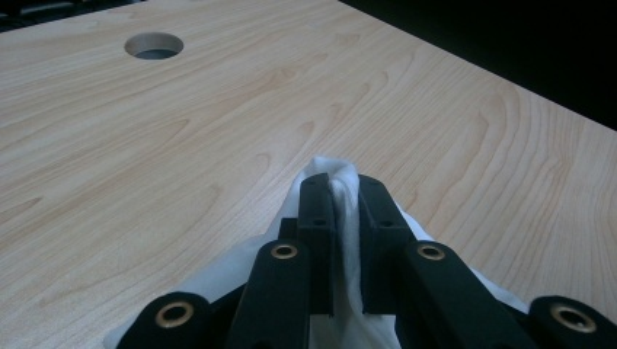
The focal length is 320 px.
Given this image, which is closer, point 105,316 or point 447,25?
point 105,316

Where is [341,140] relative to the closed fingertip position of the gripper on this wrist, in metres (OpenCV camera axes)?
(0.015, -0.034, 0.125)

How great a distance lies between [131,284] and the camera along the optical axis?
0.15m

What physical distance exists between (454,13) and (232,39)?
294mm

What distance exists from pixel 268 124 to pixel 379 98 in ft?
0.35

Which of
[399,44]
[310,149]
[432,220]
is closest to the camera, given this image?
[432,220]

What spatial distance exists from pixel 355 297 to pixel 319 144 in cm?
15.9

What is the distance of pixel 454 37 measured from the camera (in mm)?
417

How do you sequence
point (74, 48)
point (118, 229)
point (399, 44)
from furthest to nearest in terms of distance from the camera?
point (399, 44)
point (74, 48)
point (118, 229)

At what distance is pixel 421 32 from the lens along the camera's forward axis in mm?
423

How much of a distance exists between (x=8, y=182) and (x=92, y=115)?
0.07 meters

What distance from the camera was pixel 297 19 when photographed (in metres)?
0.36

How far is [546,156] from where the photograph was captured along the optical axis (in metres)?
0.26

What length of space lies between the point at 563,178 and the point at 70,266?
0.34 meters

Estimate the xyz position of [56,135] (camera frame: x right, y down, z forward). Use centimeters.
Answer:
(-16.3, -2.5, 20.2)

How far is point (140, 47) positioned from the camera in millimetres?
293

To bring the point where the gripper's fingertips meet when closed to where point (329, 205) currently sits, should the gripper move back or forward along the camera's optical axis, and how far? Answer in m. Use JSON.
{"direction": "back", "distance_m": 0.025}

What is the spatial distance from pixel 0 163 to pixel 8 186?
0.02 m

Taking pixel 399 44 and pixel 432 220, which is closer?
pixel 432 220

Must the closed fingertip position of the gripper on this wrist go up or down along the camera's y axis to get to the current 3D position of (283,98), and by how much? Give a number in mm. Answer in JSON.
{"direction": "up", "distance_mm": 71}

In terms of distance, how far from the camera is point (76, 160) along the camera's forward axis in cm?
19.1

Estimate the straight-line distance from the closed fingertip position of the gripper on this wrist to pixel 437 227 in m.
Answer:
0.11

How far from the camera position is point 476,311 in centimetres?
5.1

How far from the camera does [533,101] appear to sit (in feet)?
1.06

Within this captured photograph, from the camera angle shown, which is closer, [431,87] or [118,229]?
[118,229]

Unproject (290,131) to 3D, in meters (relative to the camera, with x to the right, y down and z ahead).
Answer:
(-0.014, -0.032, 0.237)

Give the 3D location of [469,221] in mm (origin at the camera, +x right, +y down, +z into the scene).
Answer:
(105, 31, 205)
